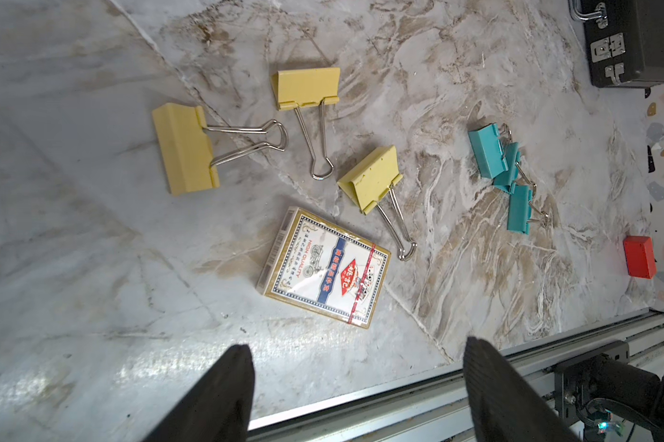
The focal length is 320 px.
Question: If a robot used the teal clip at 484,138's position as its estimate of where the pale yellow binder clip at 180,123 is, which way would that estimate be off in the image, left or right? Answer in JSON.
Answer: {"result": "right"}

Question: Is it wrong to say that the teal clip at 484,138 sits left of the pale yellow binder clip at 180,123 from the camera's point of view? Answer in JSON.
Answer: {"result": "yes"}

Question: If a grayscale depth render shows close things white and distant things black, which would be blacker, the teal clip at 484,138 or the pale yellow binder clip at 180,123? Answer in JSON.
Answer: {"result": "the teal clip"}

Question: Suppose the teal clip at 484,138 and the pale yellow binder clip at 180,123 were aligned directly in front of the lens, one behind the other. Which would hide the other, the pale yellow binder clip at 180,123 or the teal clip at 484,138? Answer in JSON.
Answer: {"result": "the pale yellow binder clip"}

